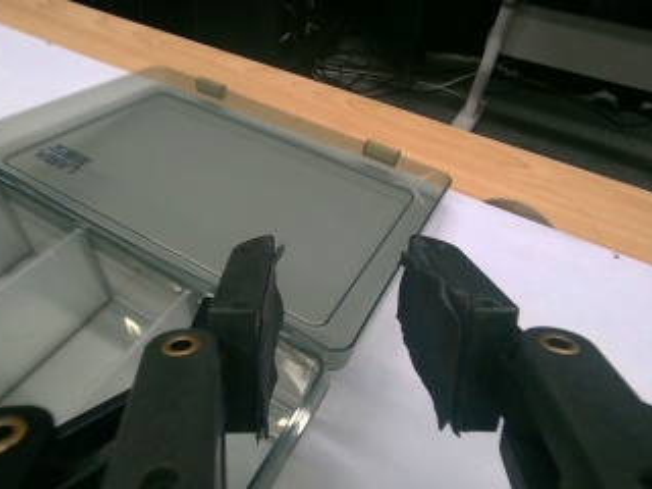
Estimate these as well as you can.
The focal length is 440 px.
Estimate the distance between the camera and the surface at 96,272.

approx. 0.162m

Estimate the distance between the camera and the tray located at 25,306.

approx. 0.139m

Estimate the distance between the camera and the surface at 31,196.

approx. 0.155m

Estimate the distance between the camera and the surface at 630,371.

approx. 0.184m

